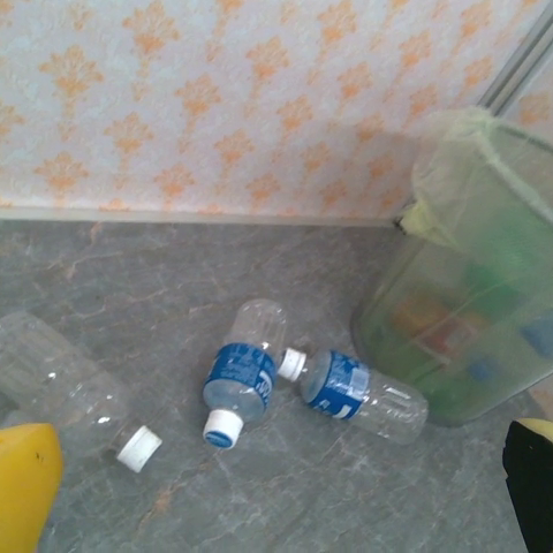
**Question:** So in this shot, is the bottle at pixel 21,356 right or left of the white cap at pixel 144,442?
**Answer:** Left.

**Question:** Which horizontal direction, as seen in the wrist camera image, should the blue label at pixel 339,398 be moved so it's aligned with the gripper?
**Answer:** Left.

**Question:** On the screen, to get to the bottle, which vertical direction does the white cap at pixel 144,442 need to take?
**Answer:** Up.

